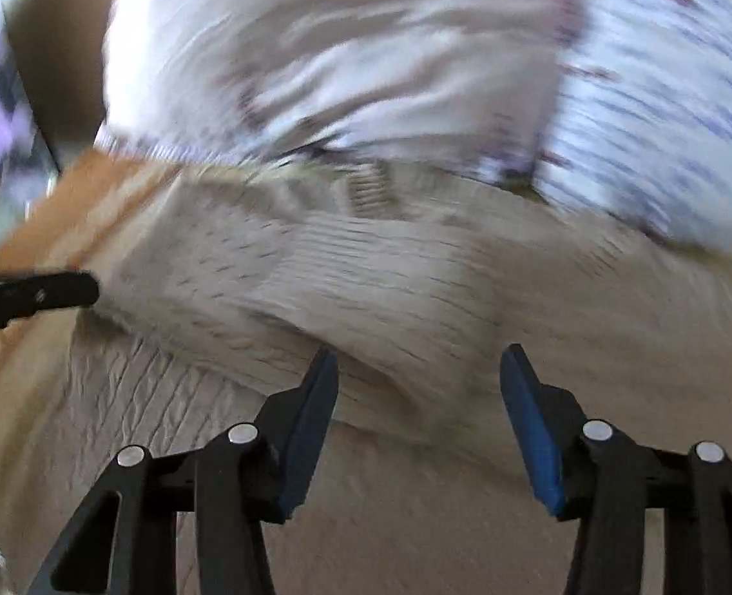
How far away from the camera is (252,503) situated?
6.8 centimetres

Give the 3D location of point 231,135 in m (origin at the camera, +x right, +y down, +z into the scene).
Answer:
(-0.125, -0.141, 0.323)

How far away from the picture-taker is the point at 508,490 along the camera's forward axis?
14.4 centimetres

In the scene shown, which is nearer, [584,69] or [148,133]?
[584,69]

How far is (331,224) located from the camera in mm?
250

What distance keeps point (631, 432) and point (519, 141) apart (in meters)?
0.202

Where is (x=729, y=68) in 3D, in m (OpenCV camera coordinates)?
(0.216, -0.134, 0.131)

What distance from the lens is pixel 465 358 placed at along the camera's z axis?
0.180 meters

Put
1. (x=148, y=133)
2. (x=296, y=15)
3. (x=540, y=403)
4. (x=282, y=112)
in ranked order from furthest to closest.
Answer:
(x=148, y=133), (x=282, y=112), (x=296, y=15), (x=540, y=403)

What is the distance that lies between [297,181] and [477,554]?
25.7 centimetres

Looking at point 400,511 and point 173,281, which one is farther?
point 173,281

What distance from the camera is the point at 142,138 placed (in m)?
0.389

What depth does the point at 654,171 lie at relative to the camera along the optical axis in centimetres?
18.8

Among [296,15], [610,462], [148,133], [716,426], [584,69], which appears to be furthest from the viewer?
[148,133]

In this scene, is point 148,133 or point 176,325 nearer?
point 176,325

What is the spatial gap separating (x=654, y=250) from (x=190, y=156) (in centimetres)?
40.0

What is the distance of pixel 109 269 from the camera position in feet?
0.845

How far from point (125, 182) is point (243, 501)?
0.391m

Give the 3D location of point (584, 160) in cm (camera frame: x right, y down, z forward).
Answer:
(14.0, -8.7, 21.7)

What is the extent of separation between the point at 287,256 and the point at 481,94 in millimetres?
164

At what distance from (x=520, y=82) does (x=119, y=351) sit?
31.0 cm

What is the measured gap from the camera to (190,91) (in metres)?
0.293

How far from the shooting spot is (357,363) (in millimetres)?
188
